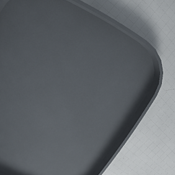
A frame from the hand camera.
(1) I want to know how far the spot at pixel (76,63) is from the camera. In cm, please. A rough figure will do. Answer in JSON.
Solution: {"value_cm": 19}
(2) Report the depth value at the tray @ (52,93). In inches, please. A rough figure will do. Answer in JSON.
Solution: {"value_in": 8}
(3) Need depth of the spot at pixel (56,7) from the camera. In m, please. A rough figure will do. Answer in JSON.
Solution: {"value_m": 0.17}
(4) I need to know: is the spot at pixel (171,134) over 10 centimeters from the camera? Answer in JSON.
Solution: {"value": true}
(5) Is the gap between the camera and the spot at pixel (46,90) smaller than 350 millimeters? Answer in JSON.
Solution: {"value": true}
